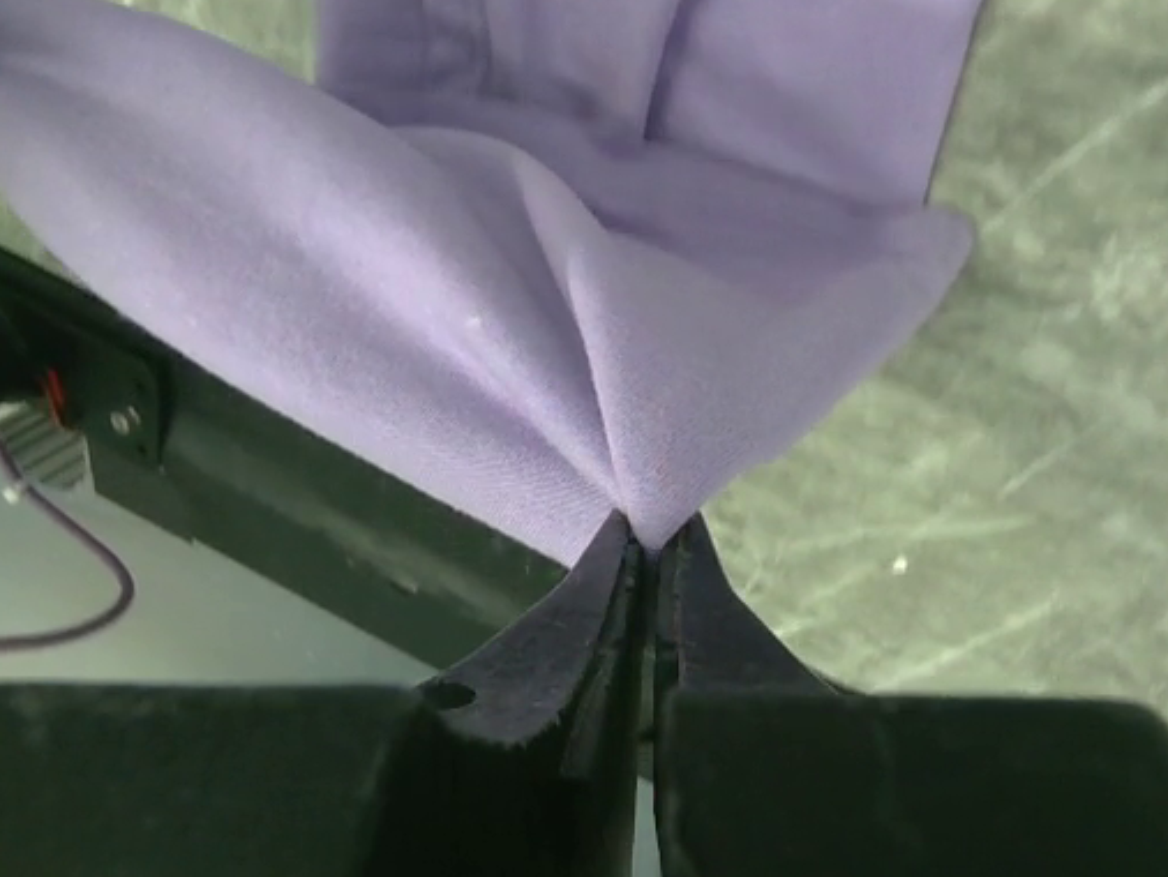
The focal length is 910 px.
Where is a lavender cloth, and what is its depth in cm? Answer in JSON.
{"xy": [525, 227], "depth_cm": 19.9}
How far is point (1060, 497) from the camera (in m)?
0.32
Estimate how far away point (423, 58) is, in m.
0.30
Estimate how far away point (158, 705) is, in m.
0.03
